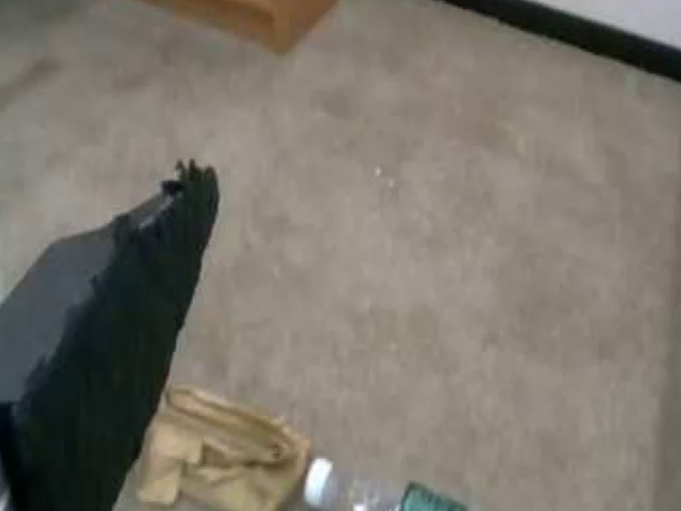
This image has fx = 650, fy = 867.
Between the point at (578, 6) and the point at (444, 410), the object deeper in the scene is the point at (578, 6).
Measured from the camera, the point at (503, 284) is 81 cm away.
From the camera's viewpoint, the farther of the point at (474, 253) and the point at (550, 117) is the point at (550, 117).
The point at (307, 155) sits 96 cm from the camera.
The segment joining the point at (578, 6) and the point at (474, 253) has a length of 56 cm.
